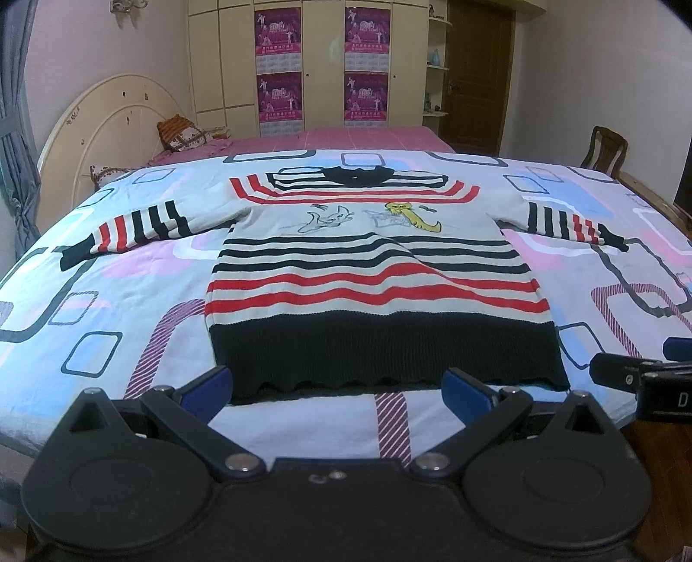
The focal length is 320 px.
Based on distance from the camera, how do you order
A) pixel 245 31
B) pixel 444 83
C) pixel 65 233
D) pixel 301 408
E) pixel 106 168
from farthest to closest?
pixel 444 83 → pixel 245 31 → pixel 106 168 → pixel 65 233 → pixel 301 408

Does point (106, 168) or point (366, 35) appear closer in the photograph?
point (106, 168)

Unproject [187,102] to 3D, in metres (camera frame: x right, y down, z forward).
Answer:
(-1.260, -1.594, 2.108)

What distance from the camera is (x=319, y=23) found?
1.94 m

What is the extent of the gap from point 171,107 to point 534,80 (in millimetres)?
3555

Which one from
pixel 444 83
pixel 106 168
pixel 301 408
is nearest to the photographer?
pixel 301 408

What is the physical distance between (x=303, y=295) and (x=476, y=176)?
1.857 ft

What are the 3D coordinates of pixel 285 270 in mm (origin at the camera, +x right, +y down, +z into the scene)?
(-66, -29, 385)

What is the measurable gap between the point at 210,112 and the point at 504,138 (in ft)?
10.39

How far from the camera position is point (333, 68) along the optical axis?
222.1cm

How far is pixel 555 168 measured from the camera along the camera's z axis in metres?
0.81

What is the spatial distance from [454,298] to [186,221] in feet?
1.36

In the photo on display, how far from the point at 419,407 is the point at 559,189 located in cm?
74.3

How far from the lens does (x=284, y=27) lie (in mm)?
1940

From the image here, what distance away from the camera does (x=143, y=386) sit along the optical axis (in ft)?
0.83

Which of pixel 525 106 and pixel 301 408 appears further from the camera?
pixel 525 106

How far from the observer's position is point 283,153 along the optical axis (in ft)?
2.63

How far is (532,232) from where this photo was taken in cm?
48.8

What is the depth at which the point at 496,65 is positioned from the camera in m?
2.45

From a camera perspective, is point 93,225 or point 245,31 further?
point 245,31

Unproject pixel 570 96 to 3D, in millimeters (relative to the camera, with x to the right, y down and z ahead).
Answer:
(2251, -1939, 2093)

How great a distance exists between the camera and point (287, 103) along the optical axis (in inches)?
94.70

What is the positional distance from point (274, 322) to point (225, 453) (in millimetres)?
258
